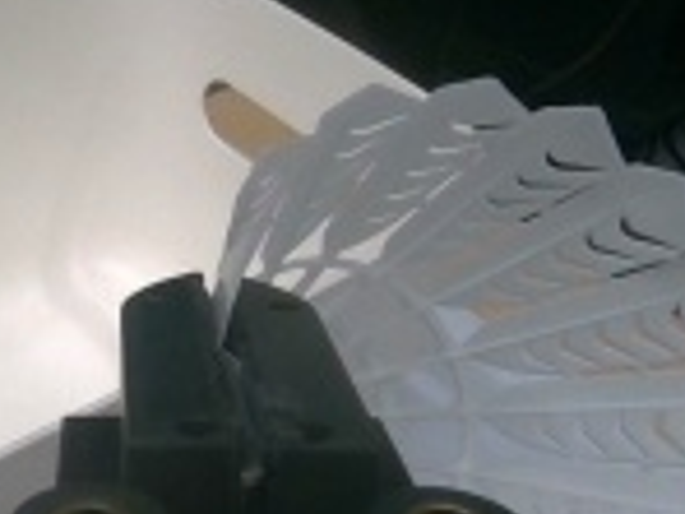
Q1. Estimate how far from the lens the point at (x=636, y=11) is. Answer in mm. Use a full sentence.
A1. The point at (x=636, y=11) sits 1447mm from the camera.

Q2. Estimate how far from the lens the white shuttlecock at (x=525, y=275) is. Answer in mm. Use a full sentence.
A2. The white shuttlecock at (x=525, y=275) sits 179mm from the camera.

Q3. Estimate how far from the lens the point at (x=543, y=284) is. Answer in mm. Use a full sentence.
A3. The point at (x=543, y=284) sits 179mm from the camera.

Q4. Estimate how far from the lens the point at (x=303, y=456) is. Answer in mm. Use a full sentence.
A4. The point at (x=303, y=456) sits 82mm from the camera.

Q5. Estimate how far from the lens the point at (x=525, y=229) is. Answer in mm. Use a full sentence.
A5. The point at (x=525, y=229) sits 179mm from the camera.

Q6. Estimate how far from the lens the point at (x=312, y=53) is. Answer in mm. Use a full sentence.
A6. The point at (x=312, y=53) sits 327mm from the camera.

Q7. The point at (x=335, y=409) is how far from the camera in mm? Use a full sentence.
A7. The camera sees the point at (x=335, y=409) at a depth of 90mm.

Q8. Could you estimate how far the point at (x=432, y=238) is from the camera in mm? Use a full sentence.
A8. From the lens, the point at (x=432, y=238) is about 178mm away.

